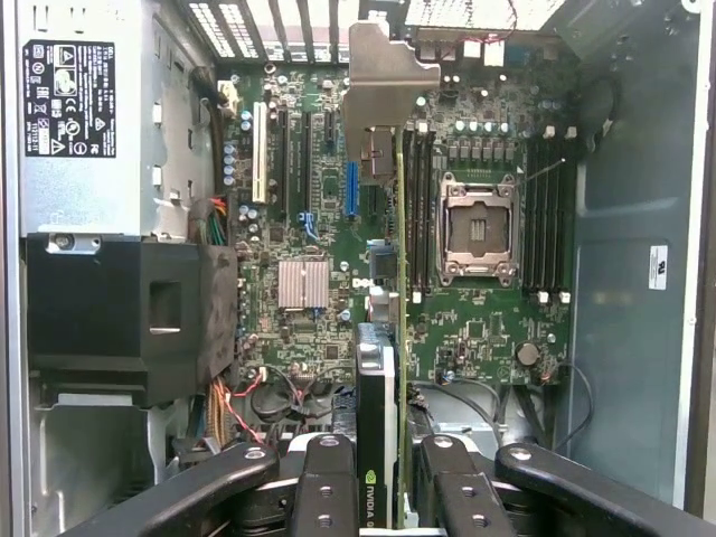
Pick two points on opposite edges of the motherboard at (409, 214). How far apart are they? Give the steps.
Real size ≈ 30.8 cm
Edges: (228, 214), (572, 214)
Size in the image = 572 − 228 = 344 px
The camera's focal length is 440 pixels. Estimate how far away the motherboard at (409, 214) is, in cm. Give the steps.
Distance from the camera = focal length × real size / size in the image = 440 × 30.8 / 344 = 39.4 cm
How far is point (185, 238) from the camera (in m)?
0.313
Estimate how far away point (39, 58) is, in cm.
24.1
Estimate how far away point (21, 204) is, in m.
0.244
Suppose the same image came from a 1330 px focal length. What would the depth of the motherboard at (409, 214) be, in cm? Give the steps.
Distance from the camera = focal length × real size / size in the image = 1330 × 30.8 / 344 = 119.1 cm
